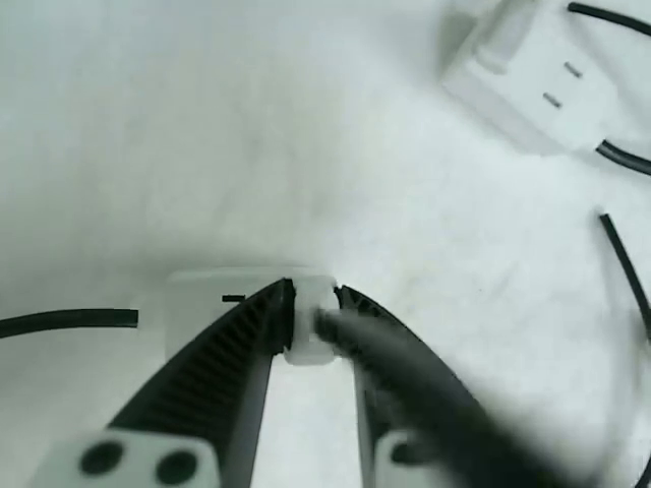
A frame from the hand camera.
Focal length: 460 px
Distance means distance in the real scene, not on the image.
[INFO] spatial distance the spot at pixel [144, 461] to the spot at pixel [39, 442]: 101 mm
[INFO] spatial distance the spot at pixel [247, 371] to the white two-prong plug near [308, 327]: 26 mm
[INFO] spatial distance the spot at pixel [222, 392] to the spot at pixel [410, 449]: 38 mm
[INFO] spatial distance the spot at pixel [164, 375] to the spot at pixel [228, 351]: 14 mm
